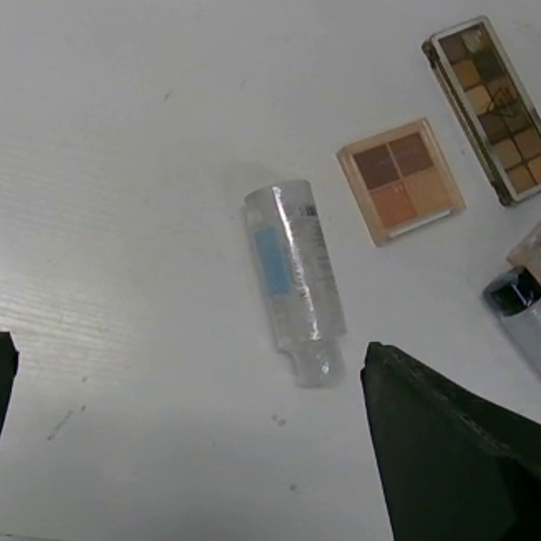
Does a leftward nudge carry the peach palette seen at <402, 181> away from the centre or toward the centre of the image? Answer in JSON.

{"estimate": "toward the centre"}

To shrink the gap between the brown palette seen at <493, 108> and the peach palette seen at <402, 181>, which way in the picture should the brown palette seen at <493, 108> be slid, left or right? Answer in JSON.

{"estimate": "left"}

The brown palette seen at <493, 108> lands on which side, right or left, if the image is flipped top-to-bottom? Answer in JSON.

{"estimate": "right"}

